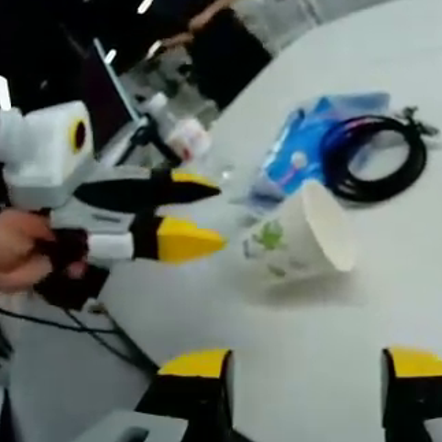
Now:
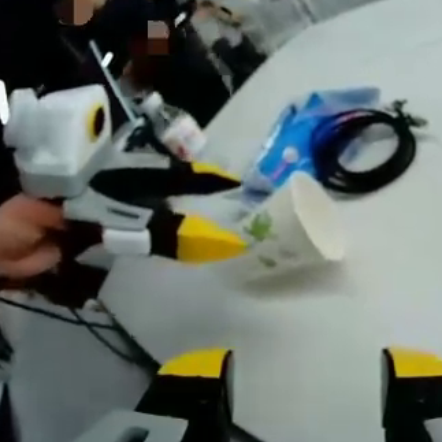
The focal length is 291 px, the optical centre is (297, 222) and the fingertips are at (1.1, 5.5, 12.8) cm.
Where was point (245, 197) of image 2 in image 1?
[251, 203]
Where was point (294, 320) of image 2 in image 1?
[300, 327]
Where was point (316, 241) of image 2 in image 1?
[327, 251]
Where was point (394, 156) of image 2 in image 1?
[405, 165]
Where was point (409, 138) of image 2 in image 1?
[420, 147]
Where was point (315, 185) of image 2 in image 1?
[326, 193]
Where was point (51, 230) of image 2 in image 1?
[41, 241]
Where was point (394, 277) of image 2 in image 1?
[406, 287]
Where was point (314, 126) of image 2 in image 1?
[324, 131]
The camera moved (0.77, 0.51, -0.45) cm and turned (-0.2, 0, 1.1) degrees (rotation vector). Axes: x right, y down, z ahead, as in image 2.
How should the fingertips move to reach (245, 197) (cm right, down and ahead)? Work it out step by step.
Match in image 1: (251, 203)
Lens distortion: small
With the camera's turn undone = (251, 203) rotated by (0.2, 0, -1.1) degrees = (251, 203)
Shift in x = 251 - 245 = 6 px, too small to triangulate
Estimated depth ≈ 33.0 cm
Right of the camera = (x - centre x) · depth / focal length = (245 - 297) · 33.0 / 291 = -5.9 cm
Down from the camera = (y - centre y) · depth / focal length = (197 - 222) · 33.0 / 291 = -2.8 cm
From the fingertips = (right, down, depth) - fingertips = (-5.9, -2.8, 33.0) - (1.1, 5.5, 12.8) = (-7.0, -8.3, 20.2) cm
Between the fingers? no
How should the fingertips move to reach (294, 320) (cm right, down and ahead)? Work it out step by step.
Match in image 1: (300, 327)
Lens distortion: small
With the camera's turn undone = (300, 327) rotated by (0.2, 0, -1.1) degrees = (302, 326)
Shift in x = 302 - 294 = 8 px, too small to triangulate
Estimated depth ≈ 21.4 cm
Right of the camera ≈ -0.2 cm
Down from the camera ≈ 7.6 cm
From the fingertips = (right, down, depth) - fingertips = (-0.2, 7.6, 21.4) - (1.1, 5.5, 12.8) = (-1.3, 2.1, 8.6) cm
Between the fingers? no
